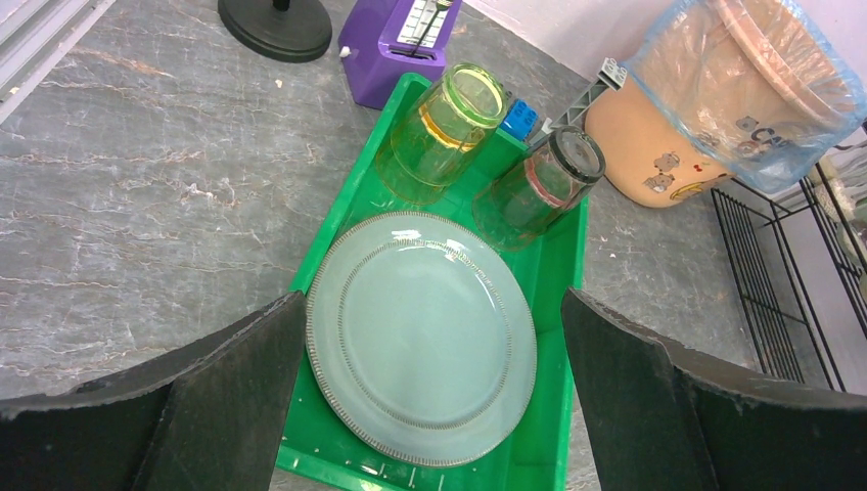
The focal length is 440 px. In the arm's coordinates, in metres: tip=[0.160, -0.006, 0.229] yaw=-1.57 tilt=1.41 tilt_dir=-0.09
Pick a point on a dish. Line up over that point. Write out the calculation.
Dish: at (422, 335)
Spot straight below the gripper: (293, 404)
Offset right in the image: about 0.099 m
Offset up in the image: about 0.064 m
Image right, in the arm's axes = (cos(yaw), sin(yaw)) = (cos(-1.57), sin(-1.57)) = (0.001, -1.000)
Image up, in the arm's axes = (-sin(yaw), cos(yaw)) = (1.000, 0.001)
Move = offset right * image right + offset up * image up = 0.099 * (0.001, -1.000) + 0.064 * (1.000, 0.001) = (0.064, -0.099) m
Target = tip + move = (0.160, -0.006) + (0.064, -0.099) = (0.224, -0.105) m
Distance to move = sqrt(0.064^2 + (-0.099)^2) = 0.118 m
Lined up to begin with (within 0.02 m)? 0.118 >= 0.02, so no
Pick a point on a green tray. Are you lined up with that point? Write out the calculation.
Green tray: at (374, 471)
Spot straight below the gripper: (293, 404)
Offset right in the image: about 0.066 m
Offset up in the image: about -0.042 m
Image right, in the arm's axes = (cos(yaw), sin(yaw)) = (cos(-1.57), sin(-1.57)) = (0.001, -1.000)
Image up, in the arm's axes = (-sin(yaw), cos(yaw)) = (1.000, 0.001)
Move = offset right * image right + offset up * image up = 0.066 * (0.001, -1.000) + (-0.042) * (1.000, 0.001) = (-0.042, -0.066) m
Target = tip + move = (0.160, -0.006) + (-0.042, -0.066) = (0.118, -0.072) m
Distance to move = sqrt((-0.042)^2 + (-0.066)^2) = 0.078 m
Lined up (within 0.02 m)? 0.078 >= 0.02, so no
